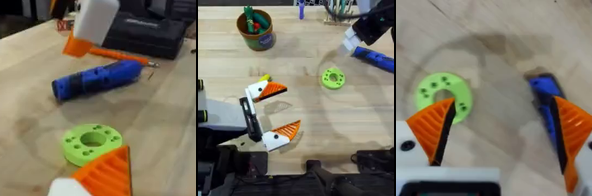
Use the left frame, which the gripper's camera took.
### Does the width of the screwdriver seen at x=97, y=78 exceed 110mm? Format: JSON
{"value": false}

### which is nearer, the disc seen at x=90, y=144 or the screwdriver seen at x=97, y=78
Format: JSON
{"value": "disc"}

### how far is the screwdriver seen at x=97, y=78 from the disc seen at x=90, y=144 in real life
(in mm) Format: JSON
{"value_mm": 176}

